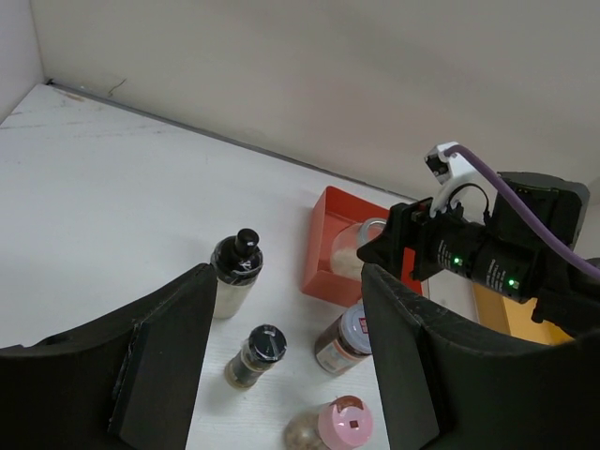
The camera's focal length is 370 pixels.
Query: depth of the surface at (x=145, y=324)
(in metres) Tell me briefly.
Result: In this image, the depth of the surface at (x=145, y=324) is roughly 0.085 metres.
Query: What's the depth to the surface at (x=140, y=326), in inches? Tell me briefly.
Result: The camera sees the surface at (x=140, y=326) at a depth of 3.3 inches.
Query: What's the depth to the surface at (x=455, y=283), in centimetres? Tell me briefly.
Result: The surface at (x=455, y=283) sits 71.8 centimetres from the camera.
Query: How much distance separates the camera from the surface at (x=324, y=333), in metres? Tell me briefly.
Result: The estimated depth of the surface at (x=324, y=333) from the camera is 0.490 metres.
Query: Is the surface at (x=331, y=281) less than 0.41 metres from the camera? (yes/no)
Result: No
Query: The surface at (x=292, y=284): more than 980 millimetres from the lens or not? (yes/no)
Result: No
